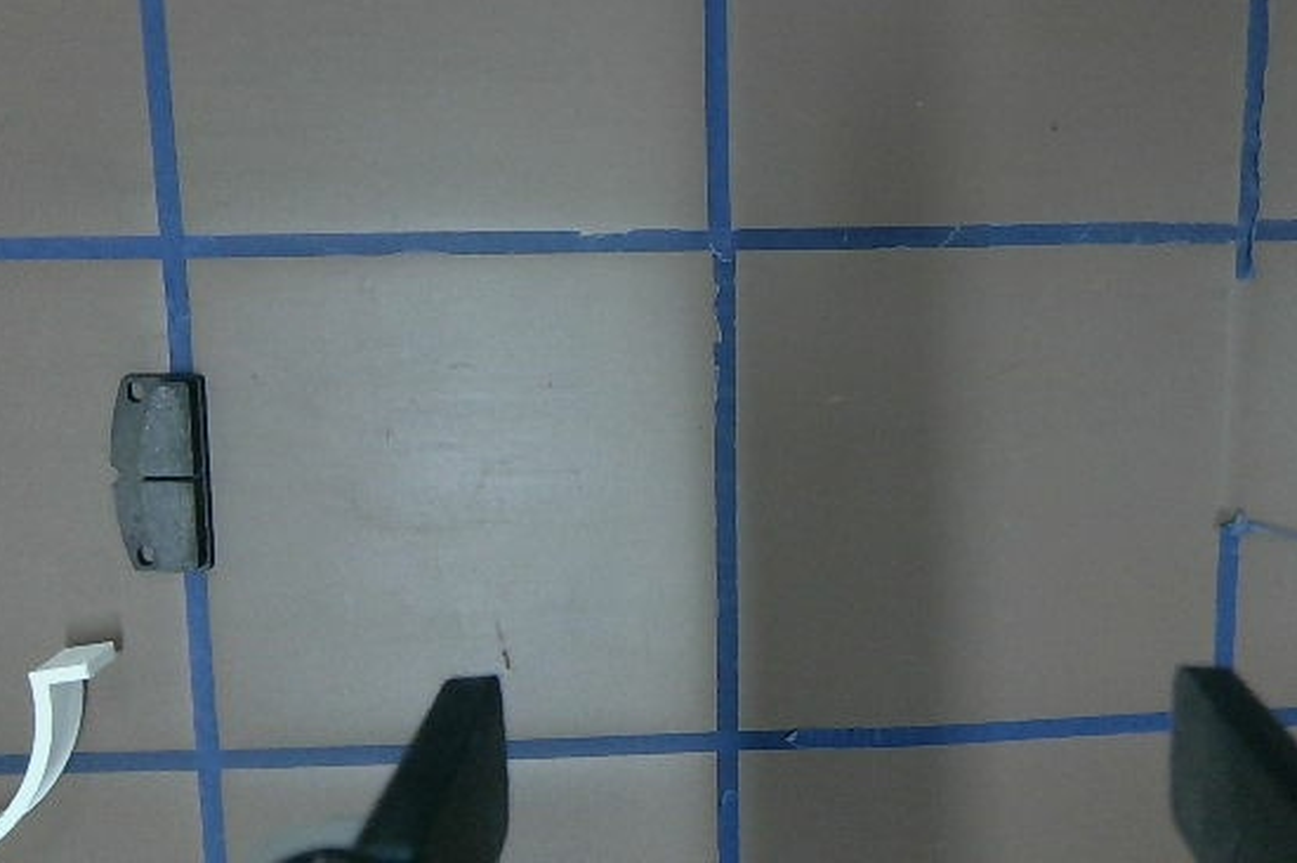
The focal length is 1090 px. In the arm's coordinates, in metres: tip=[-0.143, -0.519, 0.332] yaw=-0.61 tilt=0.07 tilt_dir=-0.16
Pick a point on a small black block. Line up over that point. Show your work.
Small black block: at (163, 470)
Spot straight below the gripper: (732, 367)
Error right in the image: about -0.252 m
Error up in the image: about -0.038 m
Image right, in the arm's axes = (cos(yaw), sin(yaw)) = (cos(-0.61), sin(-0.61)) = (0.820, -0.573)
Image up, in the arm's axes = (-sin(yaw), cos(yaw)) = (0.573, 0.820)
Move = error right * image right + error up * image up = -0.252 * (0.820, -0.573) + (-0.038) * (0.573, 0.820) = (-0.228, 0.113) m
New position = tip + move = (-0.143, -0.519) + (-0.228, 0.113) = (-0.371, -0.406) m
Length of the move = sqrt((-0.228)^2 + 0.113^2) = 0.254 m
Lined up to begin with (within 0.02 m)? 0.254 >= 0.02, so no
